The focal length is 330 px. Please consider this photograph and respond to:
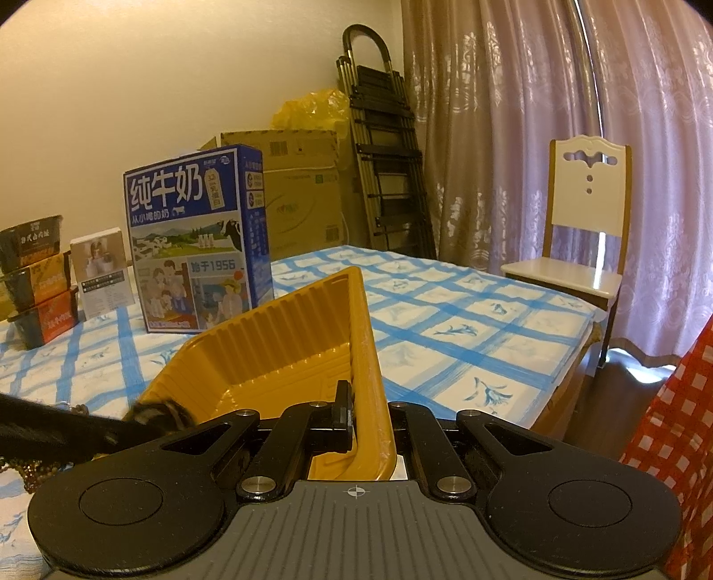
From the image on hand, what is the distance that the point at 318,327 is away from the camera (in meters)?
0.320

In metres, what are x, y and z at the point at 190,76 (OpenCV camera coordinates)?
(-0.707, -0.993, 1.039)

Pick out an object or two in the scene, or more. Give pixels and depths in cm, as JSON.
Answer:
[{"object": "blue milk carton", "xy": [196, 241], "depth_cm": 44.9}, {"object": "small white box", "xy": [105, 272], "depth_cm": 59.3}, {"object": "white chair", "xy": [588, 214], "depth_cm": 105.5}, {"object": "blue-checked cloth", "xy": [468, 321], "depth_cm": 49.0}]

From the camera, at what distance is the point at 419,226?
187.7cm

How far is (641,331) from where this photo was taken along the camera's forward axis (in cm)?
105.4

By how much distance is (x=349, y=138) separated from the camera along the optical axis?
1.357 metres

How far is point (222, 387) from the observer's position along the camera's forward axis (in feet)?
1.067

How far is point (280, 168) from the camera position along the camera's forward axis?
90.2 centimetres

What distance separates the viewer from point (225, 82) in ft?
3.741

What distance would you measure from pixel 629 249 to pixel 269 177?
1390mm

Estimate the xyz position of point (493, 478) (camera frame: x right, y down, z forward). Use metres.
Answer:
(0.028, 0.035, 0.058)

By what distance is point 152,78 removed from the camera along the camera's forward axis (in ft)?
3.076

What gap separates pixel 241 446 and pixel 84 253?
0.760 metres

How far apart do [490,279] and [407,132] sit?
139.7 cm

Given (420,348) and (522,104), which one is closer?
(420,348)

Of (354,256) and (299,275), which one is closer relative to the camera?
(299,275)

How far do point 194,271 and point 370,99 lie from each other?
4.973ft

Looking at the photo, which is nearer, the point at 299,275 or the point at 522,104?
the point at 299,275
